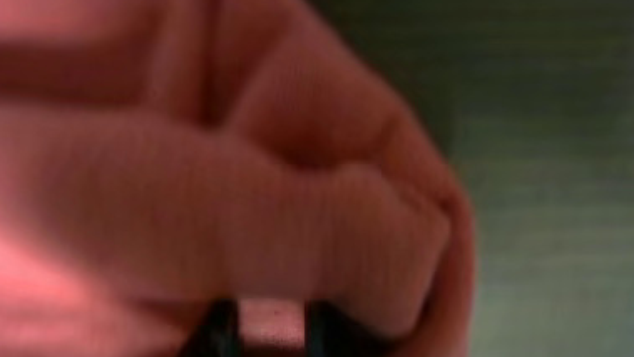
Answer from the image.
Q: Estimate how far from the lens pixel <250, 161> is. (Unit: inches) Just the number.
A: 3.8
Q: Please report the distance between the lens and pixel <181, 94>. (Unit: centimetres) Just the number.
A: 9.3
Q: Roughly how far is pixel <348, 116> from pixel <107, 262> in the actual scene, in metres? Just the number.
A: 0.052
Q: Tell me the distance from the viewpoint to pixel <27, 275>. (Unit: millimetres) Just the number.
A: 99
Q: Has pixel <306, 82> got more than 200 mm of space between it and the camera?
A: no
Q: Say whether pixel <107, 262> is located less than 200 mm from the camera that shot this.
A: yes
